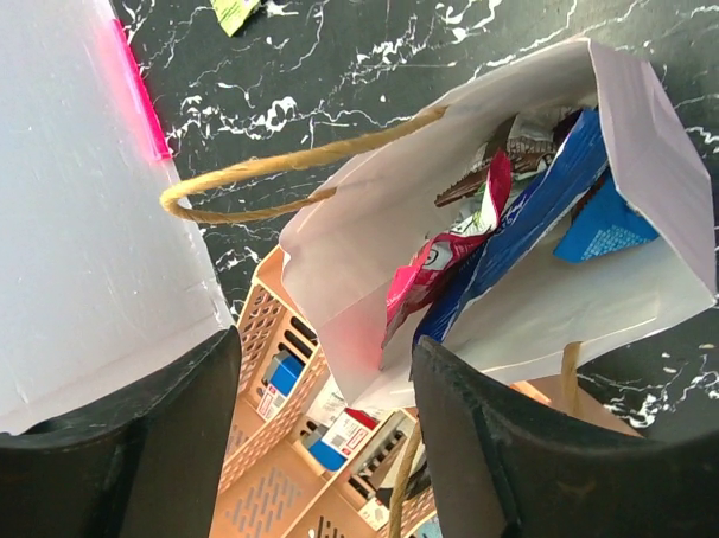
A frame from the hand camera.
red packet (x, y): (434, 267)
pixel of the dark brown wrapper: (517, 154)
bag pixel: (351, 236)
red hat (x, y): No red hat in view.
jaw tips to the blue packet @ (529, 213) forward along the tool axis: 0.055 m.
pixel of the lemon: Not found.
